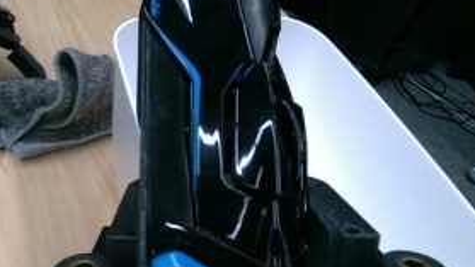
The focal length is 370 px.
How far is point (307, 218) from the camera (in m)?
0.084
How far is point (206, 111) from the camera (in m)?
0.077
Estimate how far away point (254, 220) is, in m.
0.072
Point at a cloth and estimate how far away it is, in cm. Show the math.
Position in the image: (46, 114)
Endpoints: (26, 78), (50, 150)
Apparent size = sqrt((50 - 26)^2 + (150 - 78)^2) = 76 px
Actual size: about 7.1 cm
Depth = focal length * actual size / apparent size = 370 * 7.1 / 76 = 34.6 cm
